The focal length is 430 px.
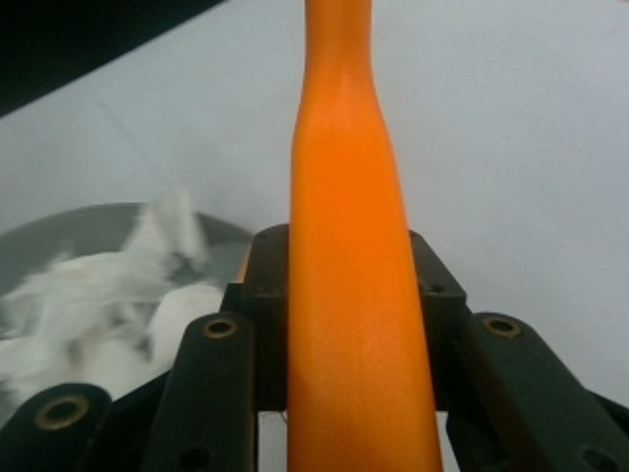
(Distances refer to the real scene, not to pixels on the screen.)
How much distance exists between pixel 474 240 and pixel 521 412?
14.6 cm

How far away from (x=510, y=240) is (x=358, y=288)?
13.7 cm

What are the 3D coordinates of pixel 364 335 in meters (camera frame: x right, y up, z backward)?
(0.008, -0.017, -0.073)

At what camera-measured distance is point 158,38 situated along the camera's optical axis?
33.5 cm

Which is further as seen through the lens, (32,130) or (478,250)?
(32,130)

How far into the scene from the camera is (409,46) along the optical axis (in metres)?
0.283

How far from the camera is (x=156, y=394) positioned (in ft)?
0.222

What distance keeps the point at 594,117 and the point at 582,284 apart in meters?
0.103

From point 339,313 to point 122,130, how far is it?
9.93 inches

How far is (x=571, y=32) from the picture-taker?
0.885ft

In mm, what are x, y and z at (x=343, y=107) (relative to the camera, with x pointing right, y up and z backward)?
(7, 30, -101)

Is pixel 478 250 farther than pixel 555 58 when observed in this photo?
No

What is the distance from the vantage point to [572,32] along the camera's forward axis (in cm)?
27.0

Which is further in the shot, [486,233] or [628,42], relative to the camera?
[628,42]

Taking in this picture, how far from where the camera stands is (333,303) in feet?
0.250

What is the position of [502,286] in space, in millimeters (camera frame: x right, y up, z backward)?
(77, -21, -179)

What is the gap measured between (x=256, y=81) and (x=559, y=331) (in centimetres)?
22.5

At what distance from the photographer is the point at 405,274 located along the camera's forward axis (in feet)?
0.267

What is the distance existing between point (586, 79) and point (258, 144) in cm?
18.8

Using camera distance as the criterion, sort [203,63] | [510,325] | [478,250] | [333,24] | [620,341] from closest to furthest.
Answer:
[510,325] < [333,24] < [620,341] < [478,250] < [203,63]

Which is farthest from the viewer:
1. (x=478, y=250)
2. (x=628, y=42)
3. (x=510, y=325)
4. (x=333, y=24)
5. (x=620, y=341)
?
(x=628, y=42)

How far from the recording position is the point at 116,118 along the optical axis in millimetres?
283

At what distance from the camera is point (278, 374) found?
79 mm
